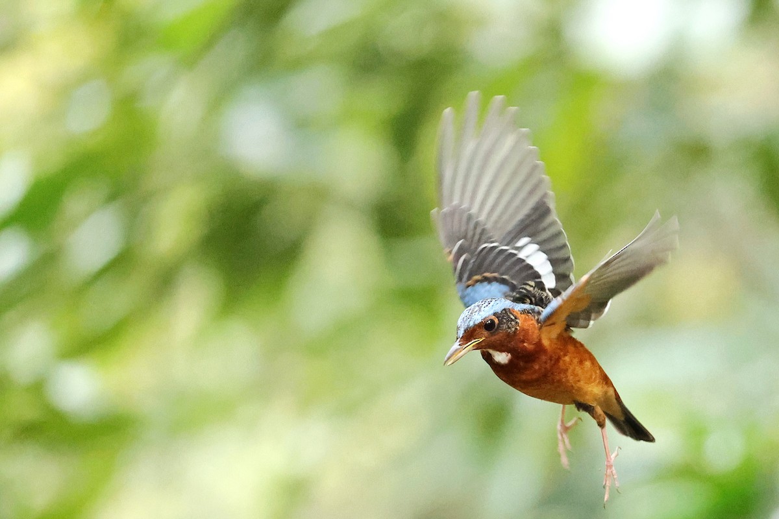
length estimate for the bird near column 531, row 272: 6.7 inches
